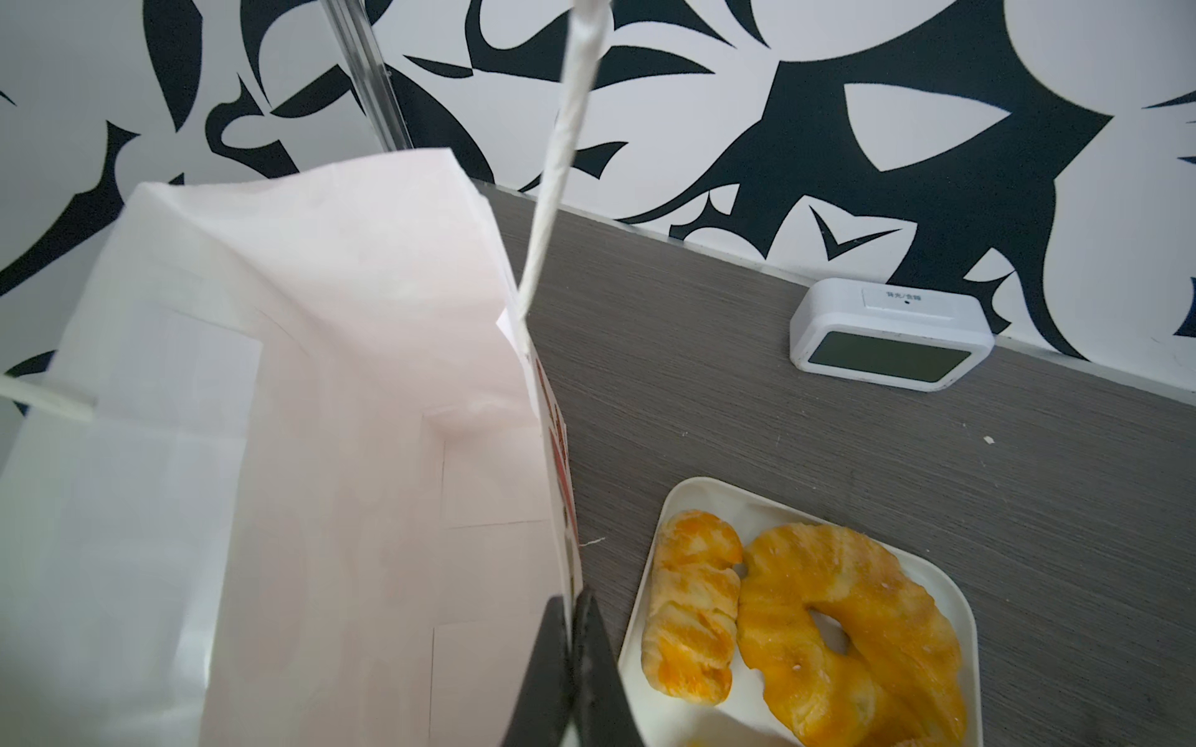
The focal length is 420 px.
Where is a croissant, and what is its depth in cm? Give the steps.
Position in the image: (687, 647)
Endpoints: (648, 602), (736, 610)
Size in pixels = sqrt((736 - 648)^2 + (610 - 602)^2) = 88 px
Physical size ≈ 5.8 cm
Distance from the camera = focal length * physical size / size in pixels = 420 * 5.8 / 88 = 27.7 cm
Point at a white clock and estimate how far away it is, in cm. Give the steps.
Position in the image: (907, 338)
Endpoints: (885, 383), (898, 286)
Size in pixels = sqrt((898 - 885)^2 + (383 - 286)^2) = 98 px
Physical size ≈ 8.4 cm
Distance from the camera = focal length * physical size / size in pixels = 420 * 8.4 / 98 = 36.0 cm
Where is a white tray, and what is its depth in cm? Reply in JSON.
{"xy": [732, 719], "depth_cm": 27.9}
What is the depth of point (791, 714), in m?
0.255
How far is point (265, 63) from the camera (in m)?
0.454
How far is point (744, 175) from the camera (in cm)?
44.1
